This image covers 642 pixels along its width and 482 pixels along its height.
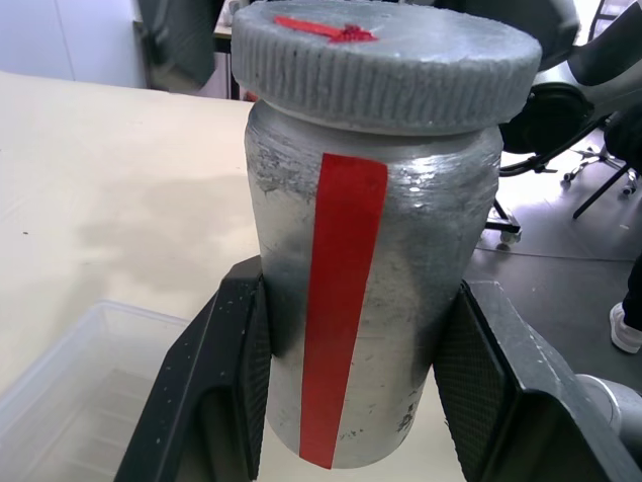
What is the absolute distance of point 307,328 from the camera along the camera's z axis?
0.074 metres

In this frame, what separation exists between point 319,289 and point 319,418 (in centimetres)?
3.7

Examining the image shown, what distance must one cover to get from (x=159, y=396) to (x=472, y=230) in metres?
0.057

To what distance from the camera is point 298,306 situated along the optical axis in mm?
73

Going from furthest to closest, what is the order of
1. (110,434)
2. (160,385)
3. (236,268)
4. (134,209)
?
(134,209) > (110,434) > (236,268) > (160,385)

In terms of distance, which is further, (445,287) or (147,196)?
(147,196)

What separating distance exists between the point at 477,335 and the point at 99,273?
0.307 metres

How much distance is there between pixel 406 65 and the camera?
0.169 ft

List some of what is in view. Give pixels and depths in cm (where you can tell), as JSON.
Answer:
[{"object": "jar", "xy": [372, 250], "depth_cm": 6.2}, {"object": "clear box", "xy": [69, 373]}]

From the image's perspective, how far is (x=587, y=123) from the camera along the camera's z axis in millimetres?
308

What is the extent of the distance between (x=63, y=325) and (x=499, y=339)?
0.912ft

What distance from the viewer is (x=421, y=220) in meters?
0.060

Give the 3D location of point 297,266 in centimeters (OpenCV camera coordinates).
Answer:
(-0.4, 0.4, 6.8)

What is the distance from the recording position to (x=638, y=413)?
329mm

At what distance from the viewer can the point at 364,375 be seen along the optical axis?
79 millimetres

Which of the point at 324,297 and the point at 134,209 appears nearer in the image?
the point at 324,297

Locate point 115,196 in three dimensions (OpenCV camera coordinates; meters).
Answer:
(-0.205, -0.044, 0.396)

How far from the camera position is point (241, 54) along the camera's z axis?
61mm
